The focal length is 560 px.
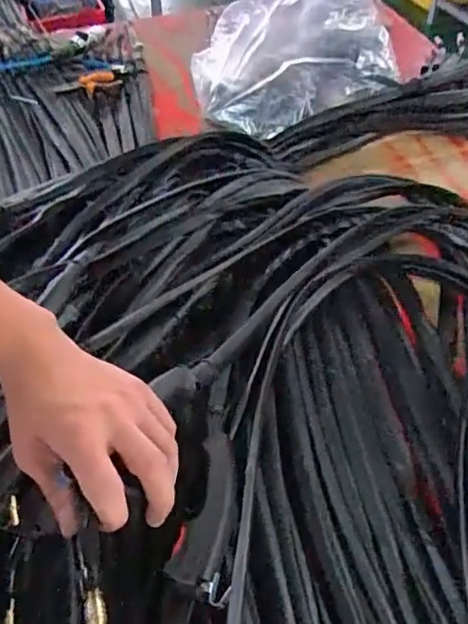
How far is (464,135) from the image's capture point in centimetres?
109.3

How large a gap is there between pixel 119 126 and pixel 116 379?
820mm

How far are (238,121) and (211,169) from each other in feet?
0.79

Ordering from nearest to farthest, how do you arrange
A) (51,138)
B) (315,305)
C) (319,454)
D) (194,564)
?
(194,564), (319,454), (315,305), (51,138)

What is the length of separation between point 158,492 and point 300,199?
0.60m

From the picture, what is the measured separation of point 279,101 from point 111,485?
0.88 meters

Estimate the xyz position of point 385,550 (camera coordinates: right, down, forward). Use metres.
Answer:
(0.162, 0.254, 0.599)

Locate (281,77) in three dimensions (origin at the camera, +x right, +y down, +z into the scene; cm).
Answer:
(9.2, -45.6, 108.2)

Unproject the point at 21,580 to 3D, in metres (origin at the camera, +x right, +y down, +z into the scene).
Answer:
(-0.212, 0.267, 0.550)

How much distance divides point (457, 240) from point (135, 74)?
2.577 feet

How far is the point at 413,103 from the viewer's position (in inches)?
42.34

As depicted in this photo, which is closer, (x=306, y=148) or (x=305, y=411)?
(x=305, y=411)

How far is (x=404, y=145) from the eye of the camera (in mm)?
1089

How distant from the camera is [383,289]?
32.26 inches

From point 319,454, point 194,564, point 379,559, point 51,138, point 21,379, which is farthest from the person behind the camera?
point 51,138

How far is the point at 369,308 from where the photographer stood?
0.79 m

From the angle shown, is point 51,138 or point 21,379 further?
point 51,138

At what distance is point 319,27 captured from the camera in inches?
45.07

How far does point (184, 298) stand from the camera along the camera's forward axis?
0.72m

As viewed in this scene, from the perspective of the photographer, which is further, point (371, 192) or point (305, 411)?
point (371, 192)

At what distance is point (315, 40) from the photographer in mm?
1163

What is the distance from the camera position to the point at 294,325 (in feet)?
2.44

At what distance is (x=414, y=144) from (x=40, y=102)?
0.74 m
